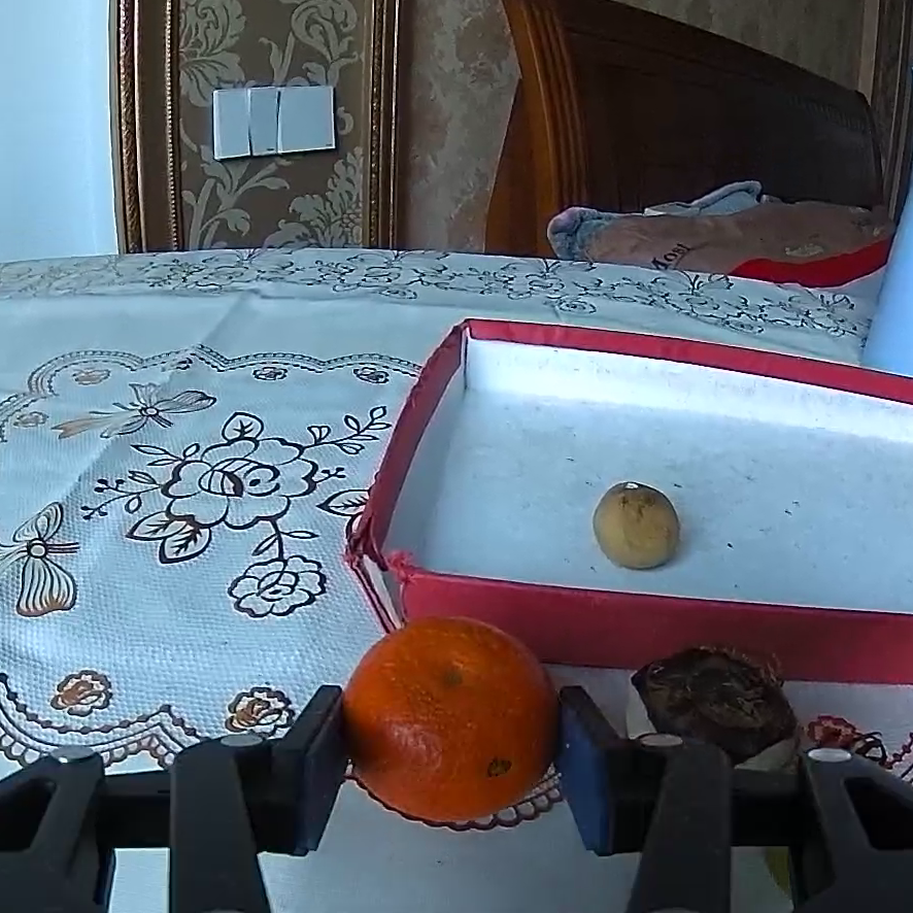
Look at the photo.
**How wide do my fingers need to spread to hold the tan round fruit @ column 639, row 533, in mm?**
29 millimetres

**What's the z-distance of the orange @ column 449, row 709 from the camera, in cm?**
13.5 centimetres

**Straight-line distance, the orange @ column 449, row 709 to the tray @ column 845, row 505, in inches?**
9.3 inches

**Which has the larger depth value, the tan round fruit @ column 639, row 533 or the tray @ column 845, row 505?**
the tray

